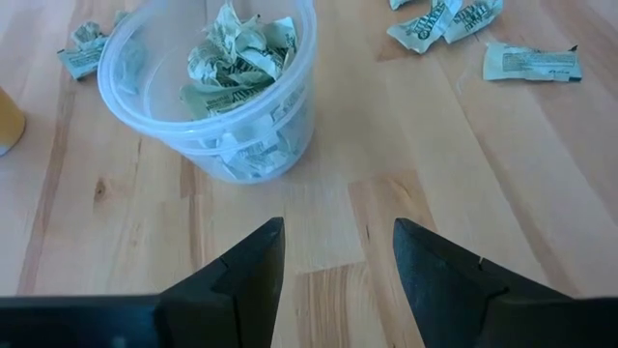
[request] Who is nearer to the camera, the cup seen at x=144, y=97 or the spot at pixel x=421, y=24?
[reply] The cup seen at x=144, y=97
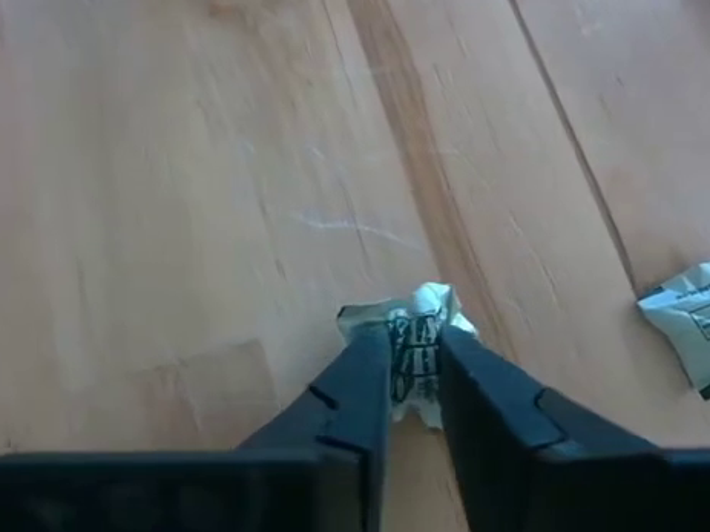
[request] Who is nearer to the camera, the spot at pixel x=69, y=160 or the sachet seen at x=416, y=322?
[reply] The sachet seen at x=416, y=322
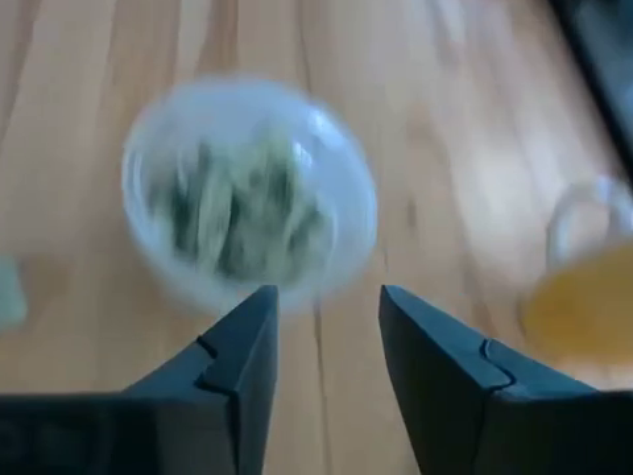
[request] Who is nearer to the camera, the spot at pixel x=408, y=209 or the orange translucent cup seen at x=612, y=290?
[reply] The orange translucent cup seen at x=612, y=290
